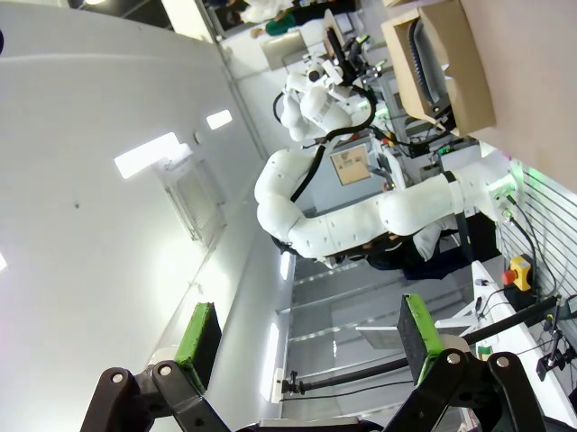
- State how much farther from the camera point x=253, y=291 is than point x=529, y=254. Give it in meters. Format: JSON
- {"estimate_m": 3.05}
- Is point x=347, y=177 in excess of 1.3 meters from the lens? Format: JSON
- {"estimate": true}
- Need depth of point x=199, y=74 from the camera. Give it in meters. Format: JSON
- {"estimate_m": 4.28}
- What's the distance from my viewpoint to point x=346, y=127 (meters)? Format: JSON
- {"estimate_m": 1.05}
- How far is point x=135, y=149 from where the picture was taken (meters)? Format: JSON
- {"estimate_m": 2.48}
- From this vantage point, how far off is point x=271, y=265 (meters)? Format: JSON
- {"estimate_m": 4.57}
